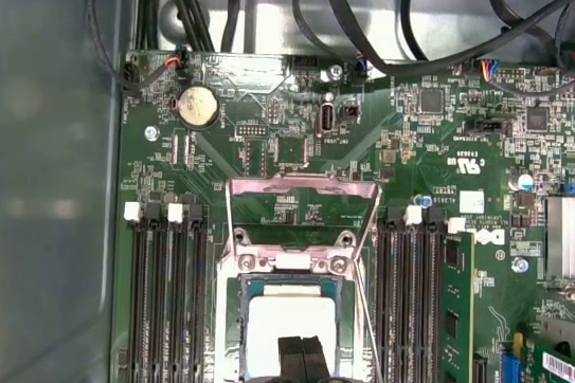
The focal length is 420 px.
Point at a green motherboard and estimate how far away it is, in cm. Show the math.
Pixel: (268, 165)
Opposite edges: (117, 237), (549, 244)
Span in pixels = sqrt((549 - 117)**2 + (244 - 237)**2) = 432 px
Real span ~ 22.6 cm
Depth = focal length * real span / span in pixels = 420 * 22.6 / 432 = 22.0 cm
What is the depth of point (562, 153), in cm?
22.4
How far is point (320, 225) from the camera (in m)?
0.218
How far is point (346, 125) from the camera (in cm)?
22.1
